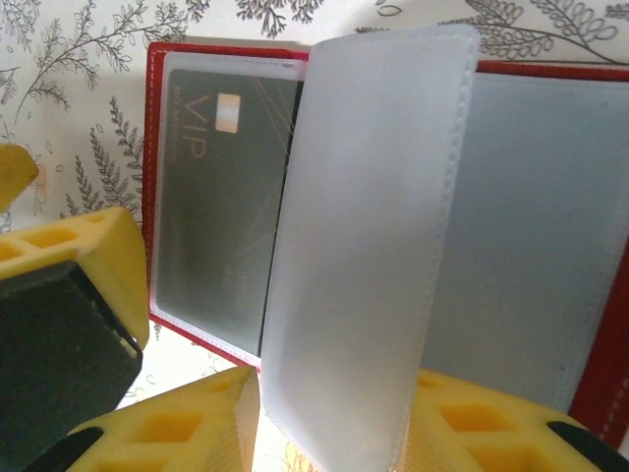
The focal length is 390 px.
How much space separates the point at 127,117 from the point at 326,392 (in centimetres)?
13.1

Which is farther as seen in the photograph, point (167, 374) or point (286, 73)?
point (167, 374)

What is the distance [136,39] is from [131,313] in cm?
10.8

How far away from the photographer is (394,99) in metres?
0.078

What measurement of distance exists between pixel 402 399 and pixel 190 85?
0.109 meters

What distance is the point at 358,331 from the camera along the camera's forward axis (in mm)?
87

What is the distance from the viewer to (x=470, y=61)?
0.068 meters

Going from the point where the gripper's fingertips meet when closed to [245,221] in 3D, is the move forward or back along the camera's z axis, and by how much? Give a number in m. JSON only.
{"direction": "forward", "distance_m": 0.025}

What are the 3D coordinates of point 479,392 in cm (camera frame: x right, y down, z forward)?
(3.1, 3.0, 7.3)

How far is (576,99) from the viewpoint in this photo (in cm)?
7.8

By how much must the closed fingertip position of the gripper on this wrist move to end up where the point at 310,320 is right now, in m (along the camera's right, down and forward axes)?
(-0.003, -0.015, 0.003)

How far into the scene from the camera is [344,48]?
8.5 cm

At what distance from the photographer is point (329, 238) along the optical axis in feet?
0.296

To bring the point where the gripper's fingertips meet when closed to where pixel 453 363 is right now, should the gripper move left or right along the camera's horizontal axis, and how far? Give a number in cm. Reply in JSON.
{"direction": "right", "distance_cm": 3.4}

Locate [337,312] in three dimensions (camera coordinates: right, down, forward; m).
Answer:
(0.005, 0.018, 0.090)

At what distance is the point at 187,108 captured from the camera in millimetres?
123

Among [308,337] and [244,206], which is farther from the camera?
[244,206]

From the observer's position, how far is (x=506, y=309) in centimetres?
8.9

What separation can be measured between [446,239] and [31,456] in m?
0.106

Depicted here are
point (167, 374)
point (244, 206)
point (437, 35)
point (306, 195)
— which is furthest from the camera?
point (167, 374)

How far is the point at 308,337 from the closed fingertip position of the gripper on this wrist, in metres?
0.011

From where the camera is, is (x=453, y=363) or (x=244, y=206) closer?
(x=453, y=363)

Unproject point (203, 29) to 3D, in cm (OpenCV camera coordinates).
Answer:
(-3.8, -6.9, 12.8)

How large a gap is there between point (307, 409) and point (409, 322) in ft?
0.131

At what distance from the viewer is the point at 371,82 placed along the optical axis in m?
0.081

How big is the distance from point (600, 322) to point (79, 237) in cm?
12.0

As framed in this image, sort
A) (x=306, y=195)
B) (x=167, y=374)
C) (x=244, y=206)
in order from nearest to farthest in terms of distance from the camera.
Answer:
(x=306, y=195), (x=244, y=206), (x=167, y=374)
